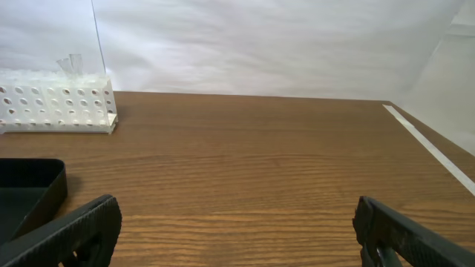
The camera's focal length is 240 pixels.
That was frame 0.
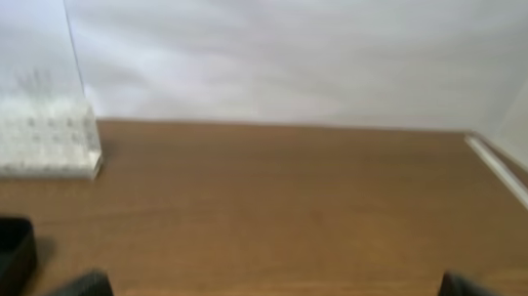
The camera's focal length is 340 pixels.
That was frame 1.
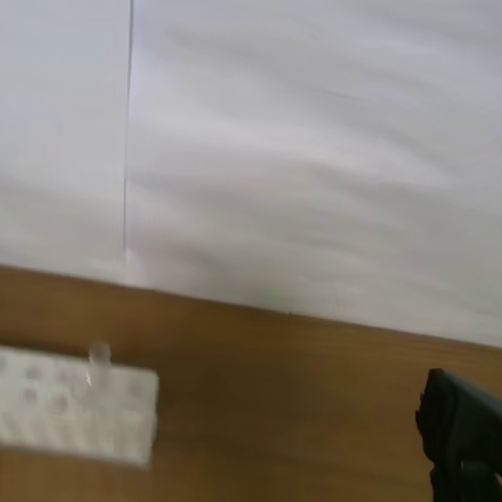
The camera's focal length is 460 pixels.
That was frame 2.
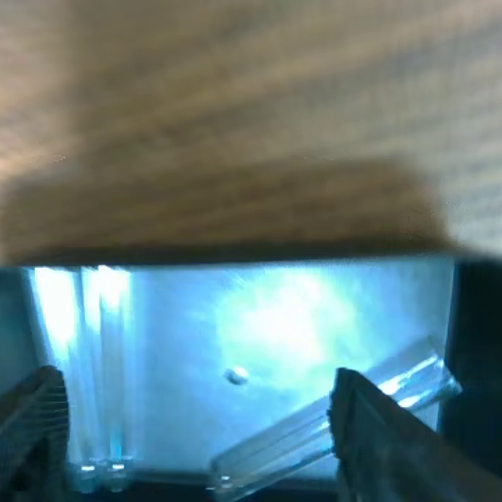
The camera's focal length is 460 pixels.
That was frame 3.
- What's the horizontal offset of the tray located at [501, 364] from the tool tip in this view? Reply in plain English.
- 9.6 centimetres to the right, roughly.
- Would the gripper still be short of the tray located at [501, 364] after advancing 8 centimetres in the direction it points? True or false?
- False.
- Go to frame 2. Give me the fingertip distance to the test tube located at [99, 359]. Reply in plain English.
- About 30.6 centimetres straight-line.
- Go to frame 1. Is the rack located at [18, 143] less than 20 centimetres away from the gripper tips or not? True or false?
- False.
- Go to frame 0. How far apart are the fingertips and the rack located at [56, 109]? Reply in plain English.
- 43.7 centimetres.
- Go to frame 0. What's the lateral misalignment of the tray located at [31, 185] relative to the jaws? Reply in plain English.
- Maybe 26.7 centimetres to the left.
